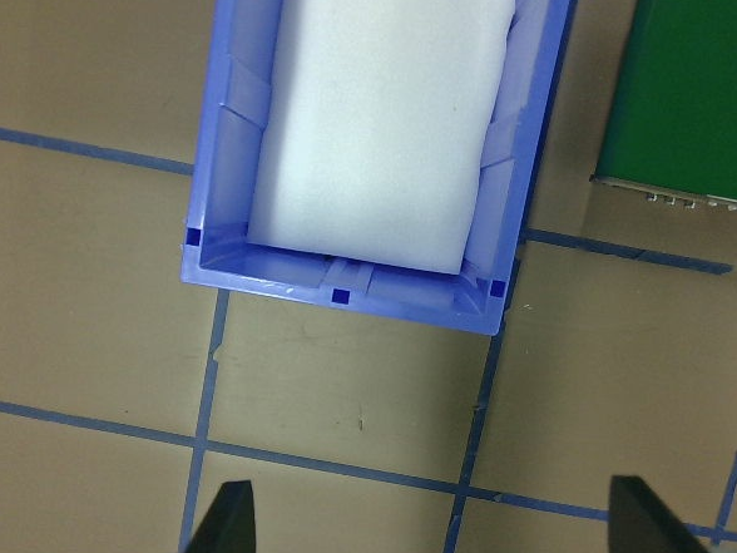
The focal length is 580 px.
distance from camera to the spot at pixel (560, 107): 46.7cm
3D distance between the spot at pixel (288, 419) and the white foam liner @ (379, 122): 26.5cm
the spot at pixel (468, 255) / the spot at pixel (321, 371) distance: 16.8cm
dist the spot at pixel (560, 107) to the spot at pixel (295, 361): 30.7cm
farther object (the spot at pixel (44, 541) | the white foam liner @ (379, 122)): The spot at pixel (44, 541)
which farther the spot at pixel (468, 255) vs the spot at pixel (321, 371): The spot at pixel (321, 371)
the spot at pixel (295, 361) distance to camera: 50.5cm
